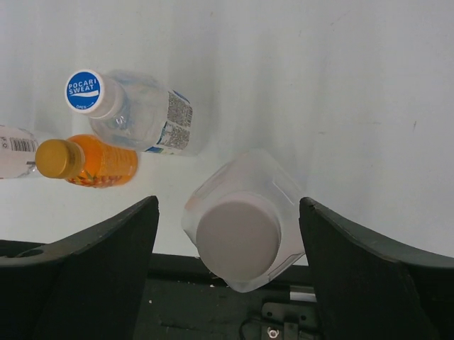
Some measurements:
- How far to the side of the end effector does the orange-brown cap at (55, 158) lie? Roughly is fine. Reply in plain English.
- I'd say 171 mm left.
- How far away along the pointing direction is the orange-brown cap at (55, 158) from the gripper fingertips? Roughly is fine. Reply in plain English.
- Approximately 101 mm.
